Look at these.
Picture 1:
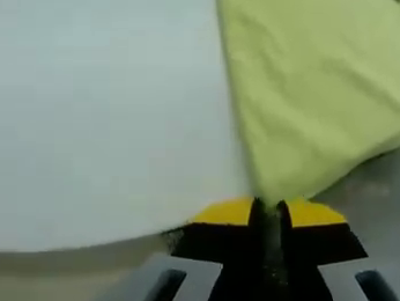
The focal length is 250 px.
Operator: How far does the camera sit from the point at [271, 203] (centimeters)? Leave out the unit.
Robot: 13
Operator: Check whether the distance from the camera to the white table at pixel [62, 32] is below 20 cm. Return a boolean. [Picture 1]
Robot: true
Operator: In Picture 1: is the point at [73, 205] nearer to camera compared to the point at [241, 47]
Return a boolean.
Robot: true
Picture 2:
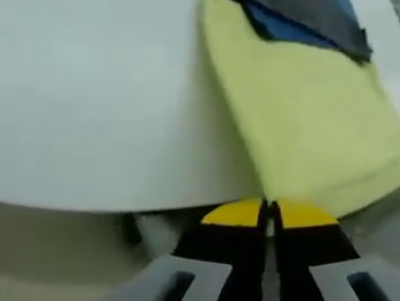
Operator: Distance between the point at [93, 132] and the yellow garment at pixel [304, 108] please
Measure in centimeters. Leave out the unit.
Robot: 20
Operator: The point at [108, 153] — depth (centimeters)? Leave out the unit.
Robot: 16
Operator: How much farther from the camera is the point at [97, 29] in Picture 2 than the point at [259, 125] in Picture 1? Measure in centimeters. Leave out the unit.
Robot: 4
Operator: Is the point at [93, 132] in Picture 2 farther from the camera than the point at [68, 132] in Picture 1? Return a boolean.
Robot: true
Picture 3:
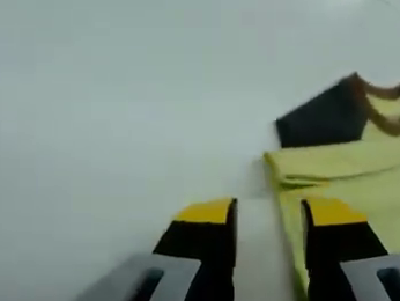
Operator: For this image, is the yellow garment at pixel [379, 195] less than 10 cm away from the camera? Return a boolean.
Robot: false
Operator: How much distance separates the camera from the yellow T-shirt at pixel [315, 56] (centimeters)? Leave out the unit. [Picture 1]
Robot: 14
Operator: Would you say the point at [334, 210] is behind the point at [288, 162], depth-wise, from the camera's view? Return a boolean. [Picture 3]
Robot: false
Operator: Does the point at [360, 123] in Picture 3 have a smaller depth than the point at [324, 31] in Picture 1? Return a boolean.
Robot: false
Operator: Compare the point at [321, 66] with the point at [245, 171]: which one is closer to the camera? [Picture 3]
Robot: point at [245, 171]
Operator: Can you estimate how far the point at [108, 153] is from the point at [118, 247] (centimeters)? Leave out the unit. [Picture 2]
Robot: 6
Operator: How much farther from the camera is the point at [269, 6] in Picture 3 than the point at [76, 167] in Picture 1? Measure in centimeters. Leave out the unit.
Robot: 12
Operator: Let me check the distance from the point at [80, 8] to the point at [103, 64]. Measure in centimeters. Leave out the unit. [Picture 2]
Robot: 5
